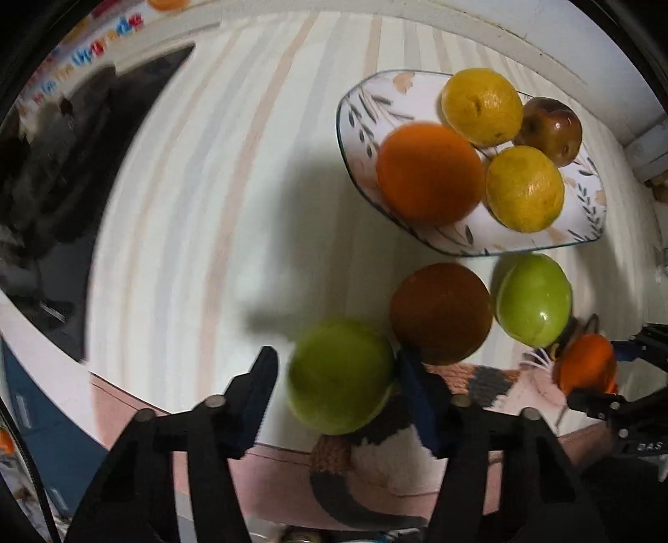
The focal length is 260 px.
What's the depth of the plate at pixel (359, 109) in this frame?
1. 6.0 inches
2. 3.4 inches
1
What's the depth of the point at (361, 352) in this frame?
1. 2.0 inches
2. 4.2 inches
3. 2.9 inches
2
What's the depth of the point at (520, 216) in this frame?
1. 2.5 inches
2. 4.4 inches
3. 1.4 inches
2
What's the depth of the point at (433, 74) in this frame?
1. 0.7 inches
2. 1.4 inches
3. 5.7 inches
4. 2.8 inches
3
What's the depth of the point at (154, 275) in this frame?
1. 6.3 inches
2. 4.1 inches
1
What's the depth of the point at (431, 462) in this frame?
1. 11.5 inches
2. 3.0 inches
3. 5.8 inches
3
Quick one: depth of the point at (248, 354)?
1. 11.2 inches
2. 3.4 inches
3. 6.1 inches
3
The plate at pixel (359, 109) from the point at (154, 275), distance?
1. 7.7 inches
2. 4.7 inches
1
